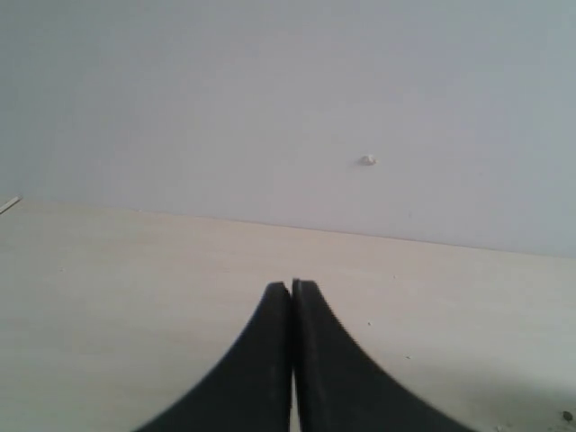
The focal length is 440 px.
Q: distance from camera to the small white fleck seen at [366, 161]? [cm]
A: The depth is 65.8 cm.
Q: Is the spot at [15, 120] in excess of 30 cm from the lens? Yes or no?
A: yes
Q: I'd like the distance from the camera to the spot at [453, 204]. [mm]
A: Depth: 693 mm.
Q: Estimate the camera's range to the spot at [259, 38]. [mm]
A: Estimated at 577 mm.
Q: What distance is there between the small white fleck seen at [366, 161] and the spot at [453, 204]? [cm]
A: Looks like 15.8 cm.
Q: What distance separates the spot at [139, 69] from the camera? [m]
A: Around 0.590 m.
